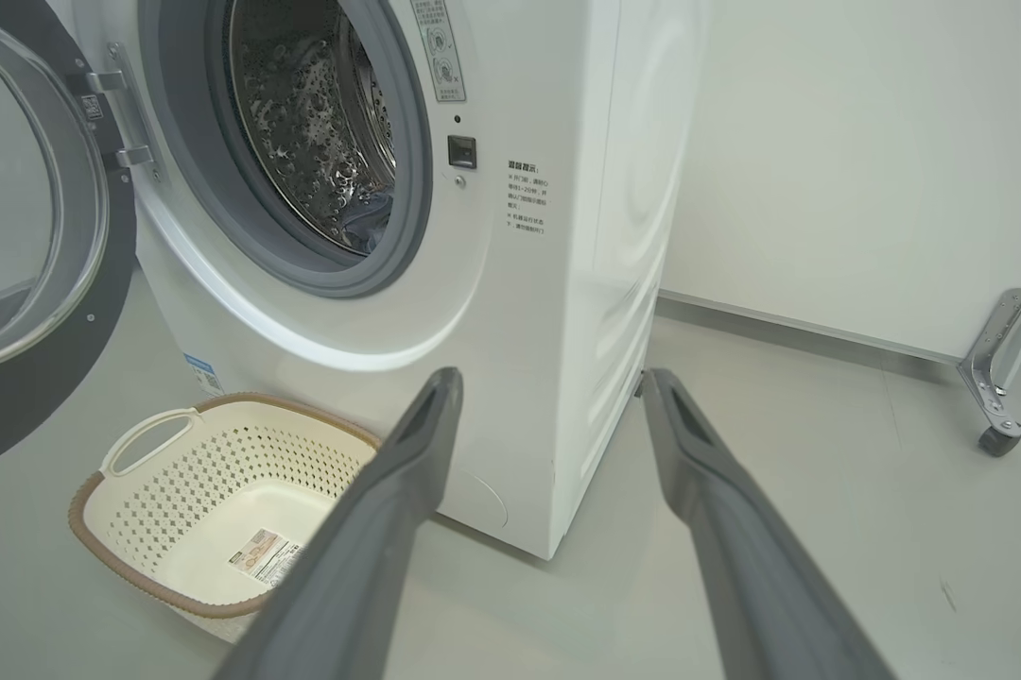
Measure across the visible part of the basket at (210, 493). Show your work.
Actual span: about 25.7 cm
Edge pixels: (140, 589), (280, 399)
Apparent span = sqrt((280 - 140)^2 + (589 - 399)^2) = 236 px
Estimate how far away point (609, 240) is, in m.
0.41
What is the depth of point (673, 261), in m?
0.96
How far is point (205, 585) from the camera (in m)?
0.53
